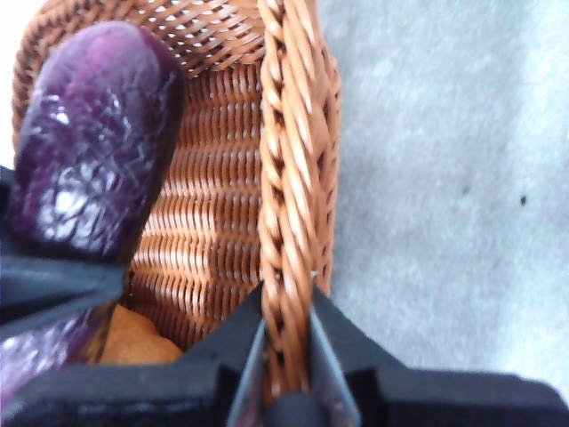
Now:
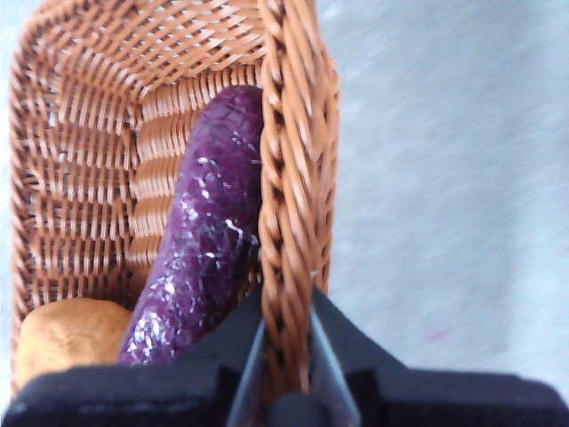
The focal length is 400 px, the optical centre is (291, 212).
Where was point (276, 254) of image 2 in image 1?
moved
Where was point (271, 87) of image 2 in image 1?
moved
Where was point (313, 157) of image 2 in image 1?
moved
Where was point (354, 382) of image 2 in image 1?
on the gripper
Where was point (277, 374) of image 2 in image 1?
moved
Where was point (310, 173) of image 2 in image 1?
moved
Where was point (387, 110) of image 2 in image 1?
out of view
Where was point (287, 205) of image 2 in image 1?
moved
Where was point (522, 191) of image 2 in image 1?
out of view
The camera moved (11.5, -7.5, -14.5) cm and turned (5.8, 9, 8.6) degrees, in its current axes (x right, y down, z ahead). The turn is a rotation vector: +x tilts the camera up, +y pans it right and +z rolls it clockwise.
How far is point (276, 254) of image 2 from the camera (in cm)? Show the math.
In image 1: it moved, so can't triangulate
Depth ≈ 10.8 cm
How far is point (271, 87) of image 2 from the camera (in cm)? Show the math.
In image 1: it moved, so can't triangulate
Depth ≈ 11.2 cm
